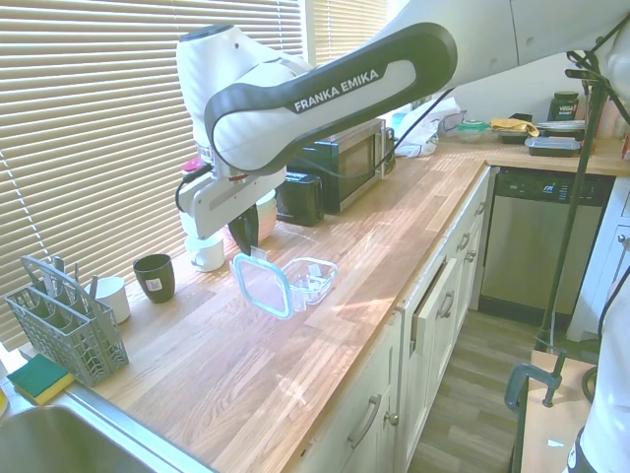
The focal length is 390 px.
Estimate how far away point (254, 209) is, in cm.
63.7
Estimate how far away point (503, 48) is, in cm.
33.8
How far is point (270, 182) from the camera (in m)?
0.634
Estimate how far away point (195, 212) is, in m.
0.524
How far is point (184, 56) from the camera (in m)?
0.446
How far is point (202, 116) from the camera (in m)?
0.485
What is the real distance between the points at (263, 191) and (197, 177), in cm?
12.9
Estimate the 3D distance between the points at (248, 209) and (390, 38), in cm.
36.3
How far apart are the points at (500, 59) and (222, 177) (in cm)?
36.2
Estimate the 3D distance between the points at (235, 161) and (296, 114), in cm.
8.3
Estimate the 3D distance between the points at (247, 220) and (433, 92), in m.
0.373
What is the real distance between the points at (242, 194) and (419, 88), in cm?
32.7
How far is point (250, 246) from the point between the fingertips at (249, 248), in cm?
2.0
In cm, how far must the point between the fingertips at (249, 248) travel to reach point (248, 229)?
5.3
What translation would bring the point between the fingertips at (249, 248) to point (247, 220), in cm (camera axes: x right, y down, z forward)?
0.4, -4.8, -4.4
